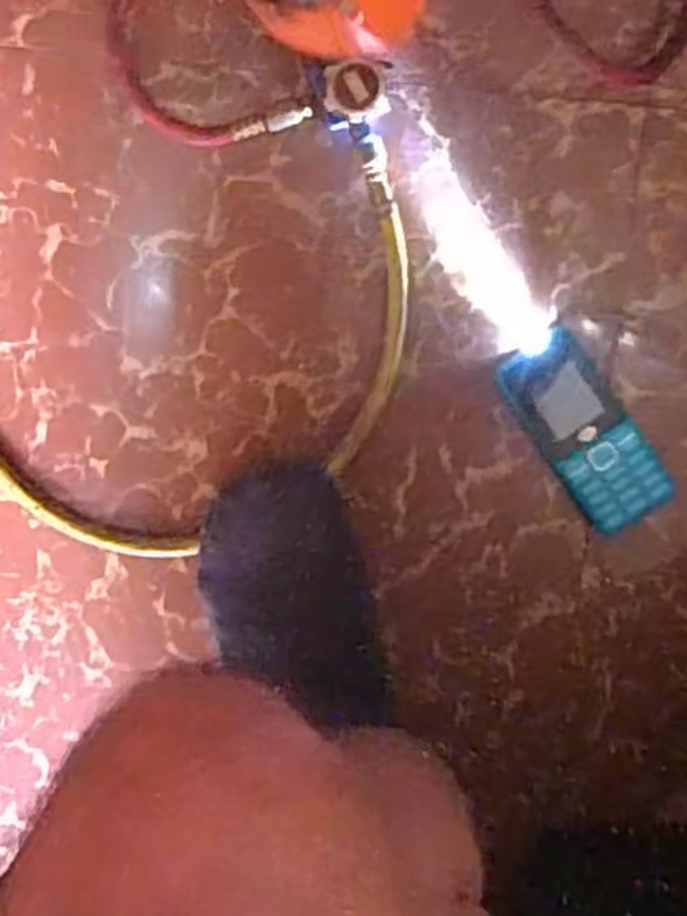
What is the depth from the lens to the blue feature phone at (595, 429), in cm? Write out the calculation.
Edge pixels: (514, 350), (629, 529)
Real size across the line of sight ≈ 13.0 cm
Apparent size = √((629 − 514)² + (529 − 350)²) = 213 px
Focal length ≈ 970 px
Depth = focal length × real size ÷ apparent size = 970 × 13.0 ÷ 213 = 59.2 cm
